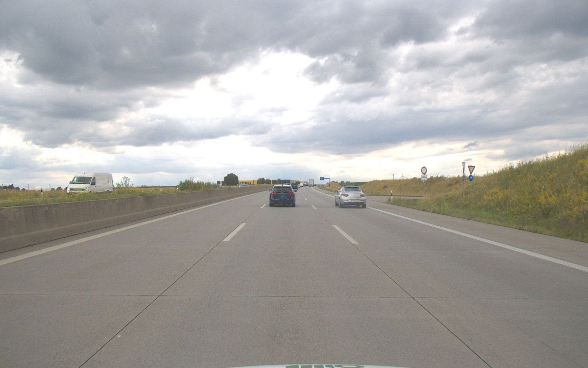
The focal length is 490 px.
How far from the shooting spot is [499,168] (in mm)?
36189

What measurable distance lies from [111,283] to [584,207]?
19349mm

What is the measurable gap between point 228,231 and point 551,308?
11.3 m

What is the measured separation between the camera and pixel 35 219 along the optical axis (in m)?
12.1

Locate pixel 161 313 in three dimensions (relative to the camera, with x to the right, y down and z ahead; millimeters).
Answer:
(-1633, 1505, 5889)

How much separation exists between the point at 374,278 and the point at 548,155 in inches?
1117

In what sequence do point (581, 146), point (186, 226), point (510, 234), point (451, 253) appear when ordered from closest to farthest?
point (451, 253), point (510, 234), point (186, 226), point (581, 146)

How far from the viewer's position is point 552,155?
31541 mm

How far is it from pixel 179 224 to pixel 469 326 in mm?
14551

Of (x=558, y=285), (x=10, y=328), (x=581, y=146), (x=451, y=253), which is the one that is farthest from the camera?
(x=581, y=146)

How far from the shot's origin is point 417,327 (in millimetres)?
5420

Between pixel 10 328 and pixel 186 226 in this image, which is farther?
pixel 186 226

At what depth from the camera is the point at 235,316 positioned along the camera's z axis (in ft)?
19.0

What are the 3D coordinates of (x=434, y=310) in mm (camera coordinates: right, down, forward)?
(1685, 1535, 6162)

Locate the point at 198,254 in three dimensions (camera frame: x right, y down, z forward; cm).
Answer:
(-221, 154, 1089)

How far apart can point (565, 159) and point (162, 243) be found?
2640 centimetres

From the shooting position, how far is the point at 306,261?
10047mm

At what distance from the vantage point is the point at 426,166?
5059 centimetres

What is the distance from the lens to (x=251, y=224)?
19193 millimetres

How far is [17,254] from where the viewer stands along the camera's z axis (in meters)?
10.6

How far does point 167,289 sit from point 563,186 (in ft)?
77.0

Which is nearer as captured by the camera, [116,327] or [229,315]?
[116,327]

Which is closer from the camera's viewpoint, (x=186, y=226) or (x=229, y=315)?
(x=229, y=315)
